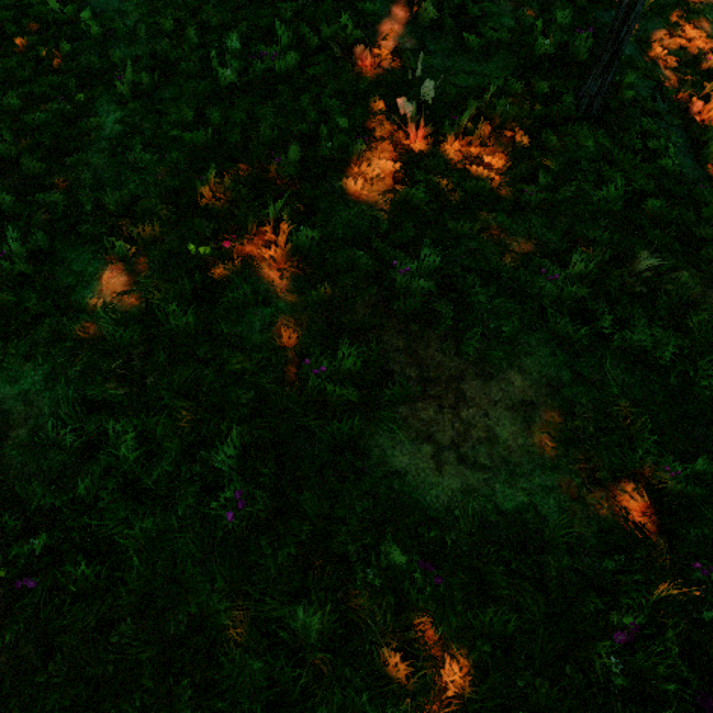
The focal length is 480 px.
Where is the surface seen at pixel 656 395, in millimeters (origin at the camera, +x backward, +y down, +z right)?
(-3693, 263, 2117)

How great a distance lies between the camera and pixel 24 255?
404cm

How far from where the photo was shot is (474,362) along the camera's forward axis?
381cm

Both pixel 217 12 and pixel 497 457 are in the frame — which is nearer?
pixel 497 457

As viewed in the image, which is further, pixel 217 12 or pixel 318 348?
pixel 217 12

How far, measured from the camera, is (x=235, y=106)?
477cm

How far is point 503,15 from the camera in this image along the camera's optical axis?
581 centimetres

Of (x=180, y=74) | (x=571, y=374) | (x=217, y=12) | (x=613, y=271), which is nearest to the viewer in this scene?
(x=571, y=374)

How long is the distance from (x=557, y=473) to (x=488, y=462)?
0.47 meters

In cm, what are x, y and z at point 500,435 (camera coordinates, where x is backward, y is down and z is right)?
(-355, 54, 99)

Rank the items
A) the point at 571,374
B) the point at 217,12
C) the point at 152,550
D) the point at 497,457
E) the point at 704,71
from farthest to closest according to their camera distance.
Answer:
the point at 704,71, the point at 217,12, the point at 571,374, the point at 497,457, the point at 152,550

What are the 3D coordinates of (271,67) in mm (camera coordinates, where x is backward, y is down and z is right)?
(-5056, -3195, -942)

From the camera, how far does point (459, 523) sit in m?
3.23

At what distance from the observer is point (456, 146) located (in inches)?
196

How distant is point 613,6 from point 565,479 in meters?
6.81

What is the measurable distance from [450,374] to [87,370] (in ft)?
9.22

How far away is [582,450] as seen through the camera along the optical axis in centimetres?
356

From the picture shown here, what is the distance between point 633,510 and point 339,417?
201cm

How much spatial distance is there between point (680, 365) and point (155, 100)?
5208 mm

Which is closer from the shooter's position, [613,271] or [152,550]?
[152,550]

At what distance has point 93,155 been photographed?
14.9 feet

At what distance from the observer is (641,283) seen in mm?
4143

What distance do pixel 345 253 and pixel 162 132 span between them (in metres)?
2.25
